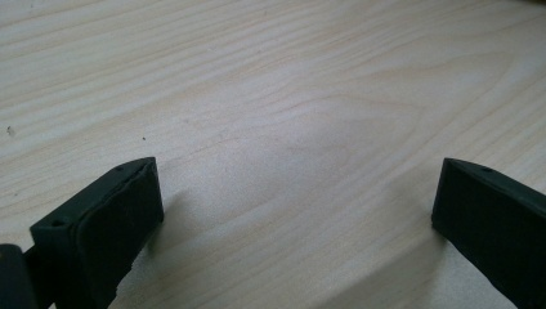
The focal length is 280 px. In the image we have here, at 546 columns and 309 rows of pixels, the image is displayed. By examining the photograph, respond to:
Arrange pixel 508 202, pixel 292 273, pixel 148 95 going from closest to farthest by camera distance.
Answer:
1. pixel 508 202
2. pixel 292 273
3. pixel 148 95

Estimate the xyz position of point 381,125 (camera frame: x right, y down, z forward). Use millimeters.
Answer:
(44, -12, 113)

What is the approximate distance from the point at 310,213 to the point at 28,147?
112 millimetres

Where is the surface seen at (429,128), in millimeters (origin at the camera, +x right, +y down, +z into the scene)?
(63, -11, 113)

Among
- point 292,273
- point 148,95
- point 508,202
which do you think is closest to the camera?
point 508,202

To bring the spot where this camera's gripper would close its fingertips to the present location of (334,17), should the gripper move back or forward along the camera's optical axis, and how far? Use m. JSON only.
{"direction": "forward", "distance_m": 0.027}

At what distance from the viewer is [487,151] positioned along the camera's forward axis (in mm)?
108

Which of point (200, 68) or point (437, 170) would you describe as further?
point (200, 68)

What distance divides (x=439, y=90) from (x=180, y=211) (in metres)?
0.12

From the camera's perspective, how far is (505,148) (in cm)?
10.9

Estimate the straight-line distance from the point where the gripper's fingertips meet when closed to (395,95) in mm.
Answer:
55

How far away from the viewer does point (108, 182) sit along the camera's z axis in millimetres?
69

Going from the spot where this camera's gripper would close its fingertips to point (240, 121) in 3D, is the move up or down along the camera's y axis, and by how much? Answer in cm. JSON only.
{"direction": "up", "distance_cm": 2.1}

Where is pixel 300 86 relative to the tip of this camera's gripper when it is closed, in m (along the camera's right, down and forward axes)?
(0.002, -0.037, 0.008)

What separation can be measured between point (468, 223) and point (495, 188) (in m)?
0.01

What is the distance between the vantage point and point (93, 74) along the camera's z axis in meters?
0.12

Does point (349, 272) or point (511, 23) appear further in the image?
point (511, 23)

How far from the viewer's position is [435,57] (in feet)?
0.42

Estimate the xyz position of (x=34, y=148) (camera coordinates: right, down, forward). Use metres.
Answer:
(-0.094, -0.002, 0.109)

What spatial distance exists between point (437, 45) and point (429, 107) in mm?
38

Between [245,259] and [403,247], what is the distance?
52 millimetres

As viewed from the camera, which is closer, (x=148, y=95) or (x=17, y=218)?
(x=17, y=218)

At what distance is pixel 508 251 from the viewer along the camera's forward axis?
0.06 meters

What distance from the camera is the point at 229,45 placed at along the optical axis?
13.2 cm

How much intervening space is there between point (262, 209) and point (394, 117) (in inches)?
2.60

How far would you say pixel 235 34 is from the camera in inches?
5.35

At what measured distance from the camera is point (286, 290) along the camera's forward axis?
87 mm
